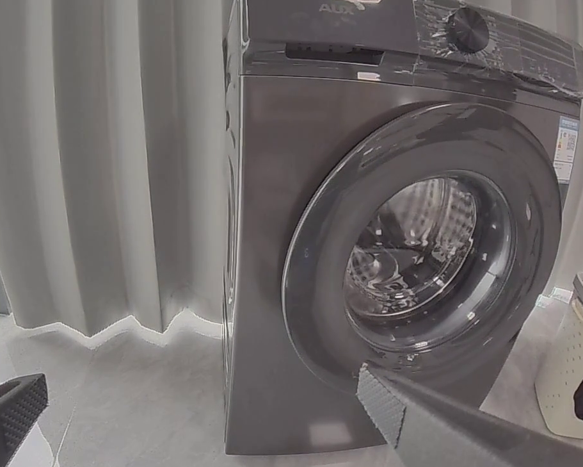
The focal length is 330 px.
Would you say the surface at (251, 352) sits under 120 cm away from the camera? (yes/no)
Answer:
Yes.
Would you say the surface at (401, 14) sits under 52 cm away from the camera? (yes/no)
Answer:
Yes.
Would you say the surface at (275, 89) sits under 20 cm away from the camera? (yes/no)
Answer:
No.
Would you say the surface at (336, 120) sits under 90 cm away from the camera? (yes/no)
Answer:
Yes.
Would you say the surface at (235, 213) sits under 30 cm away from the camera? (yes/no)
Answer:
No.
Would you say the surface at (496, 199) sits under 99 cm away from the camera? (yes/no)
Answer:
Yes.
